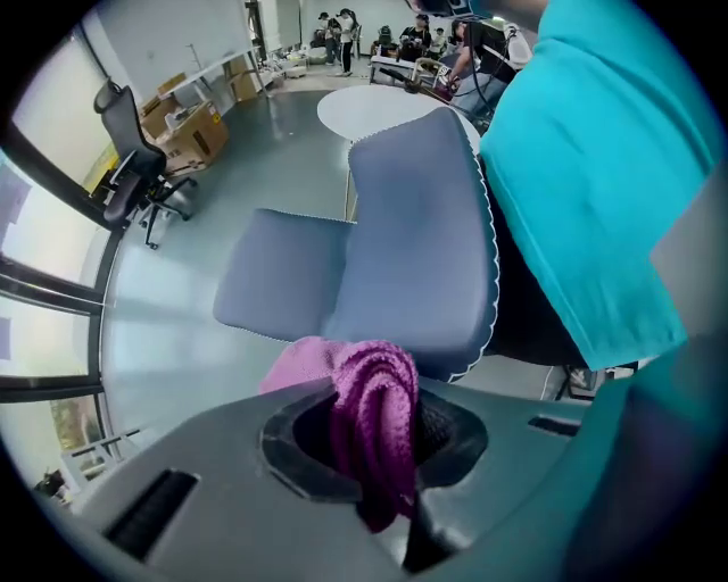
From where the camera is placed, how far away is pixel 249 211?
0.960 m

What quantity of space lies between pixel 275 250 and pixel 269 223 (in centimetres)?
10.9

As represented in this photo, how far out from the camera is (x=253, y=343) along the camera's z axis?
0.802 m

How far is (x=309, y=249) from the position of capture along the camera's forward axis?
49.1 centimetres

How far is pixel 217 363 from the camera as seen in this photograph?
2.452ft

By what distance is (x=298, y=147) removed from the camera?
1.151 meters

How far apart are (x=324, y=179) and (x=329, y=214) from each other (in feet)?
1.081

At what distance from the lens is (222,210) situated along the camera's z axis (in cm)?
93.5

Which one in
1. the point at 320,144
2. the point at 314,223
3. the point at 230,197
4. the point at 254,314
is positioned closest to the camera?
the point at 254,314

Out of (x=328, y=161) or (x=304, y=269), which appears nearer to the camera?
(x=304, y=269)

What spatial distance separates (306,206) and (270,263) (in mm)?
733

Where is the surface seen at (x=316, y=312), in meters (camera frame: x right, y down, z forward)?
(-0.141, 0.062, 0.452)

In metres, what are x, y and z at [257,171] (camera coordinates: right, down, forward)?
(-0.864, -0.922, 1.046)

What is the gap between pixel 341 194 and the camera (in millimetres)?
1077

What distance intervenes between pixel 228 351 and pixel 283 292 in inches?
28.09

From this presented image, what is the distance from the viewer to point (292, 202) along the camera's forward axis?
101.5cm

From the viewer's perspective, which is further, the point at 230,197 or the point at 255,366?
the point at 230,197
